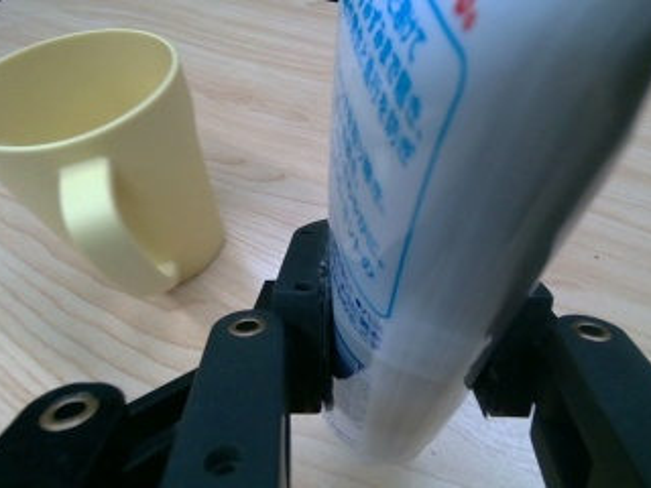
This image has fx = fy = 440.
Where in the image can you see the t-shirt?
Can't see any t-shirt
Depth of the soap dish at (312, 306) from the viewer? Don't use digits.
Can't see any soap dish
